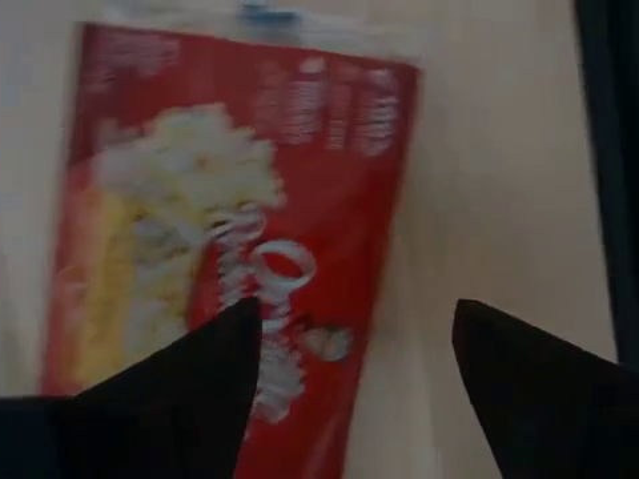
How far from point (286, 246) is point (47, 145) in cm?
8.7

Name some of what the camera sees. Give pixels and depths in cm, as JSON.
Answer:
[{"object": "bag", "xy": [228, 212], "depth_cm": 12.5}]

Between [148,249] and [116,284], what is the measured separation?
0.050 ft

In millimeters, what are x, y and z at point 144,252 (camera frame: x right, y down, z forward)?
(-52, 4, 128)

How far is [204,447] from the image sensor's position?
0.223ft

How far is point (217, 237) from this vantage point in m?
0.126

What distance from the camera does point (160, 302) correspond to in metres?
0.130

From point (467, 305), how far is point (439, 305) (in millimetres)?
40

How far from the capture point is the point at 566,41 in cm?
12.8

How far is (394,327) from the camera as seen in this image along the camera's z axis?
138 millimetres

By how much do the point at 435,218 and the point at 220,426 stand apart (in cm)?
9.0

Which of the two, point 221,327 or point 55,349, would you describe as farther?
point 55,349

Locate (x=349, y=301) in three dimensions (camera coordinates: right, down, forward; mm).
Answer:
(9, 19, 129)

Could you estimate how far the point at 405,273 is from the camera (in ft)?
0.448

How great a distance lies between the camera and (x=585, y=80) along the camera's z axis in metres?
0.128

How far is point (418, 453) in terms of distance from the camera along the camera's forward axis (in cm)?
13.6
